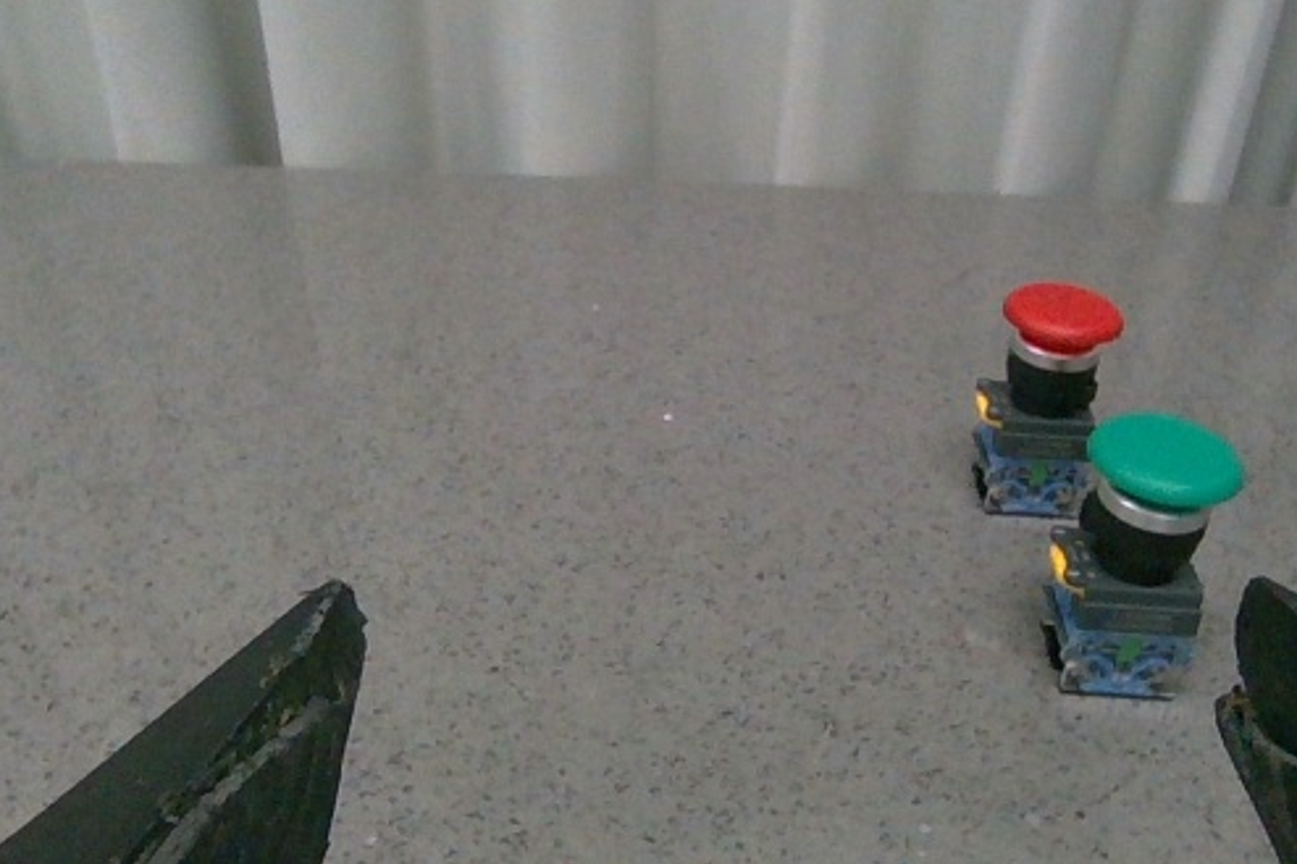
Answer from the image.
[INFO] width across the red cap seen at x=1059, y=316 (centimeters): 3.7
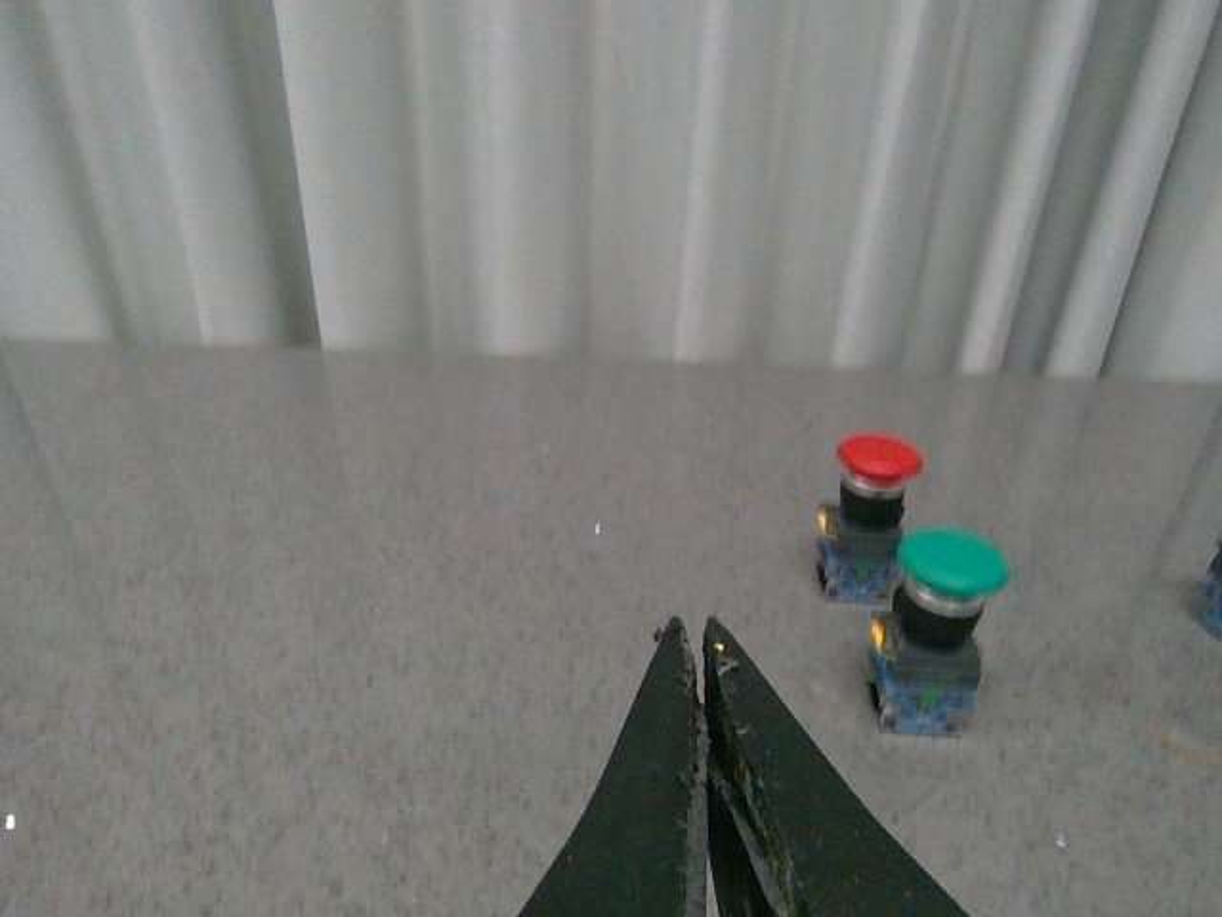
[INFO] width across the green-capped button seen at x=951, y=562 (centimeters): 3.5
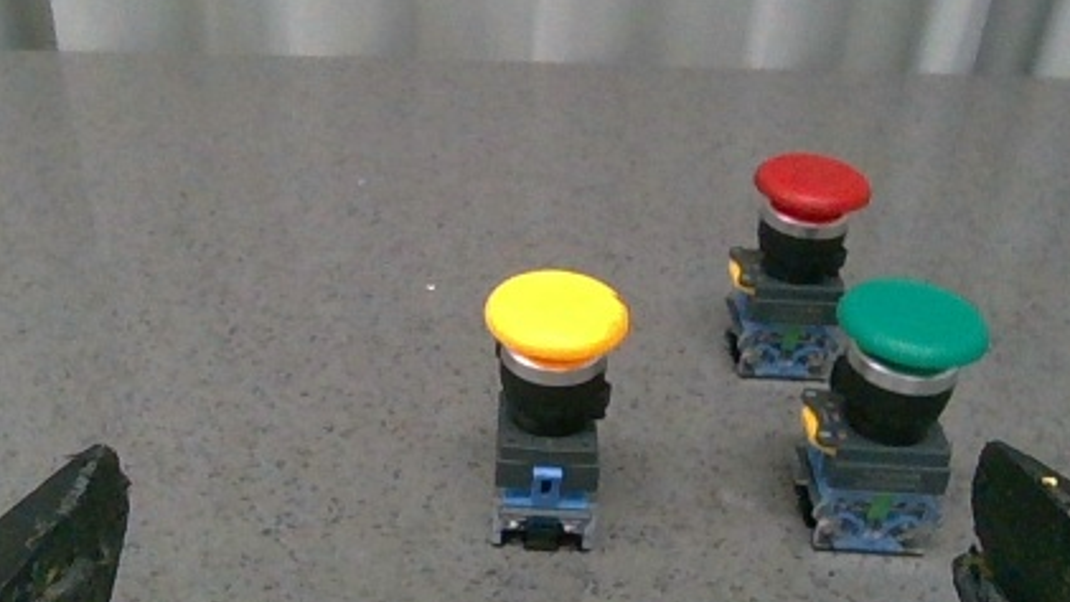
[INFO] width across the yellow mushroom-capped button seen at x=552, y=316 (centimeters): 3.8
